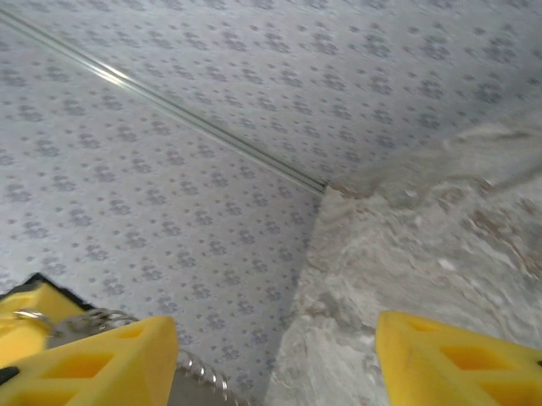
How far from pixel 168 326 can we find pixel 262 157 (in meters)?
0.893

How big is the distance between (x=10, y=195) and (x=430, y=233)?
0.847 m

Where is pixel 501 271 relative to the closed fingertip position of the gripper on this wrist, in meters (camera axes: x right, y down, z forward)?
(0.305, 0.055, 0.343)

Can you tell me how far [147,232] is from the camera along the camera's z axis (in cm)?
80.7

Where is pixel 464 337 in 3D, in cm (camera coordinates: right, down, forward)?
(4.3, 3.0, 7.3)

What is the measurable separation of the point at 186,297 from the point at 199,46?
575 millimetres

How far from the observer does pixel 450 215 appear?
54.6 cm

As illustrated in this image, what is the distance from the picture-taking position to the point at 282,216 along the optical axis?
3.204 feet

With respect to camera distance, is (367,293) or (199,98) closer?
(367,293)

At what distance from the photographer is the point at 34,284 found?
0.770 feet

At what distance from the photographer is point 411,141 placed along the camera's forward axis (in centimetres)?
72.0

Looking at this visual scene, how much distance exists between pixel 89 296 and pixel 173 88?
53.1 centimetres

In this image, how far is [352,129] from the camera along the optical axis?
0.749 meters

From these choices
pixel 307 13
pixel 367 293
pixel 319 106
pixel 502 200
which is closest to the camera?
pixel 502 200

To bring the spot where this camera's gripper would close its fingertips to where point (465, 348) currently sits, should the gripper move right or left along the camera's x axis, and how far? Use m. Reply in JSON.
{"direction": "right", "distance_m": 0.041}

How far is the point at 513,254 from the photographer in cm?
43.2

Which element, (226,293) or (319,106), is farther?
(226,293)

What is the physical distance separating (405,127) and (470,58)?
197 mm

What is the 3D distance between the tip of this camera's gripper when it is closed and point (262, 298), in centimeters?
84.0

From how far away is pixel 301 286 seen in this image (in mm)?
865

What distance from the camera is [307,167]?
0.977m

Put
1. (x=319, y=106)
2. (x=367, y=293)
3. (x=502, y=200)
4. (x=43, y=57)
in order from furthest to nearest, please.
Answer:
(x=43, y=57), (x=319, y=106), (x=367, y=293), (x=502, y=200)

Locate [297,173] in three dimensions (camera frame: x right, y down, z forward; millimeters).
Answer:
(77, -90, 1004)

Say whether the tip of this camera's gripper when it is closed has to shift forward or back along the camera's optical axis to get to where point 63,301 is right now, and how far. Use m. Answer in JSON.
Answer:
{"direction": "forward", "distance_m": 0.091}

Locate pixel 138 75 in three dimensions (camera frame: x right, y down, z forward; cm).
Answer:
(-33.5, -32.0, 82.3)

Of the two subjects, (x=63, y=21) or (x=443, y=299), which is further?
(x=63, y=21)

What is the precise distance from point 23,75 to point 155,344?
3.039ft
